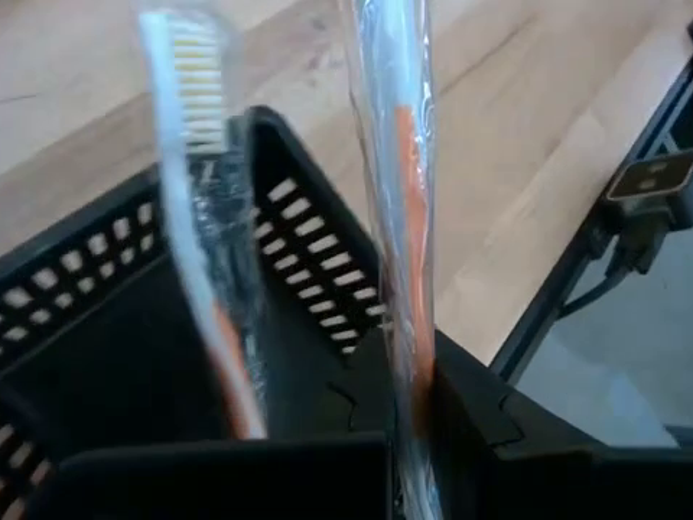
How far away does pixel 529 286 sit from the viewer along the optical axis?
24.8cm

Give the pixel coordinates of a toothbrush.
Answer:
(393, 188)

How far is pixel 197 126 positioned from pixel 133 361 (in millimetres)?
86

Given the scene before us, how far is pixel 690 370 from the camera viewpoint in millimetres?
1703

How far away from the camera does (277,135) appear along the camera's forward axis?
0.413ft

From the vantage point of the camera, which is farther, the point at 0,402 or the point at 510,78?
the point at 510,78

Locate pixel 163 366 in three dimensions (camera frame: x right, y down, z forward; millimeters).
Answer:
(-61, 35, 157)

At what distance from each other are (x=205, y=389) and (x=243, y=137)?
9.0cm

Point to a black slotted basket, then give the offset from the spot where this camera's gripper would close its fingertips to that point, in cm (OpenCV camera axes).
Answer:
[70,302], offset (-9.2, -0.8, 2.6)

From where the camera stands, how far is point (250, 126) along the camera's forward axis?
0.403 feet

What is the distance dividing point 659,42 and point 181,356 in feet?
1.323

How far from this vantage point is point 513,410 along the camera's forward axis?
0.067 meters

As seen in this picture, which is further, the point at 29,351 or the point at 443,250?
the point at 443,250

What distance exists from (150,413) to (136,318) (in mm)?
31

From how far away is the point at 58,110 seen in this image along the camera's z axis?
152 mm

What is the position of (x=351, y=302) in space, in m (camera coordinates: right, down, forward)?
(0.002, 0.014, 0.155)

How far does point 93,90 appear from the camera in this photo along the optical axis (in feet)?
0.517

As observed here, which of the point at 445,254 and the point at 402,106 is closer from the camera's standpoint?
the point at 402,106

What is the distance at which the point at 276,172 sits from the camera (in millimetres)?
134
